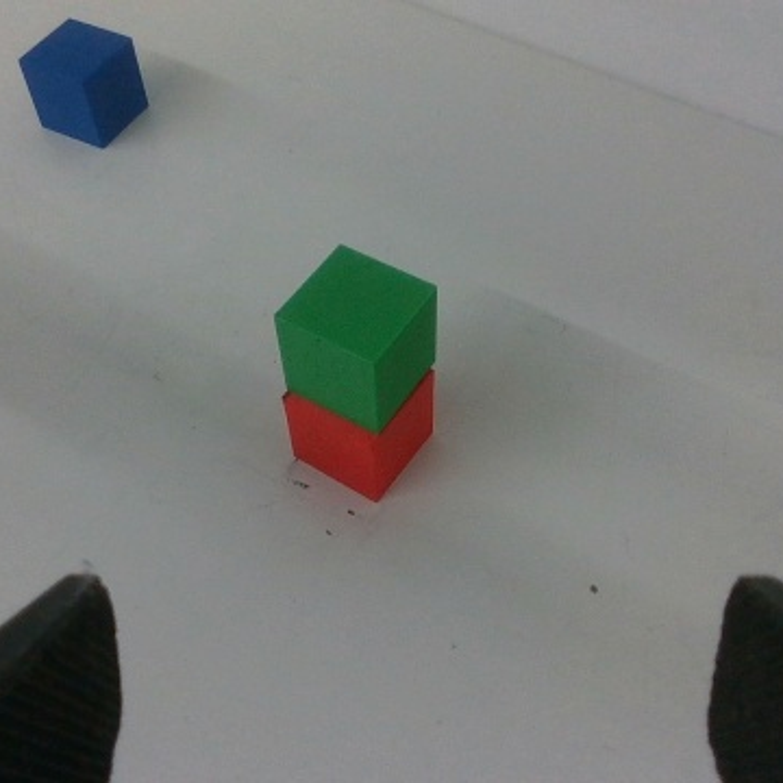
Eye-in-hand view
Relative to the camera, the green cube sits at a depth of 40.2 centimetres.
The lateral offset of the green cube from the gripper fingertips is 1.0 centimetres left.
